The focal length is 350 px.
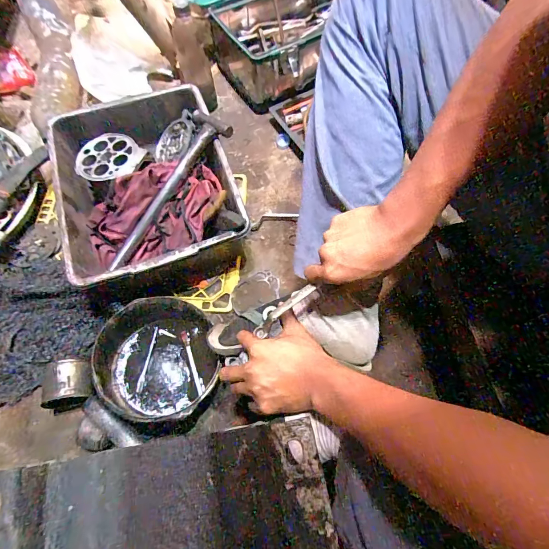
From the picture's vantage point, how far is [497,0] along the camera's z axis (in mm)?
756

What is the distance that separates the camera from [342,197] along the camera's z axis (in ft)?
1.533

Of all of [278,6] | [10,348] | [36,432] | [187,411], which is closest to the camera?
[187,411]

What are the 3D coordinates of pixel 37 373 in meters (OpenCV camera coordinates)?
(-0.410, 0.170, 0.611)

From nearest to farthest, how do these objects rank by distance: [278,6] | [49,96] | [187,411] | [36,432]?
[187,411]
[36,432]
[49,96]
[278,6]

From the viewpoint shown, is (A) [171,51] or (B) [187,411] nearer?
(B) [187,411]

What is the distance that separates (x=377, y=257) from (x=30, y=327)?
62.0cm

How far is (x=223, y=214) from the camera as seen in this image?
596 millimetres

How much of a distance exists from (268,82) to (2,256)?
2.301 feet

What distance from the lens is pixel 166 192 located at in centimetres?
65.4

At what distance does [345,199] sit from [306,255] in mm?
103

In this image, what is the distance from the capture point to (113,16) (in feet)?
2.915

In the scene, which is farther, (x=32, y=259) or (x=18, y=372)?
(x=32, y=259)

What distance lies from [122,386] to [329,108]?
0.531 metres

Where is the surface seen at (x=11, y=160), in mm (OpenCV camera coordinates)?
(-528, -229, 709)

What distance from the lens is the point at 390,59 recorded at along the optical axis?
420 millimetres

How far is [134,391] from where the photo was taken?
58.2 cm

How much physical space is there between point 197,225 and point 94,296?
0.801ft

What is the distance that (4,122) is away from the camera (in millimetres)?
803

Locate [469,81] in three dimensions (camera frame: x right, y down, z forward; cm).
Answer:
(16.8, -16.7, 30.5)

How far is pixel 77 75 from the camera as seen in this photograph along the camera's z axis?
84.8cm

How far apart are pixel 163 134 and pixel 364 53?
488 millimetres

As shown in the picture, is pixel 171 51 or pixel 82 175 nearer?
pixel 82 175
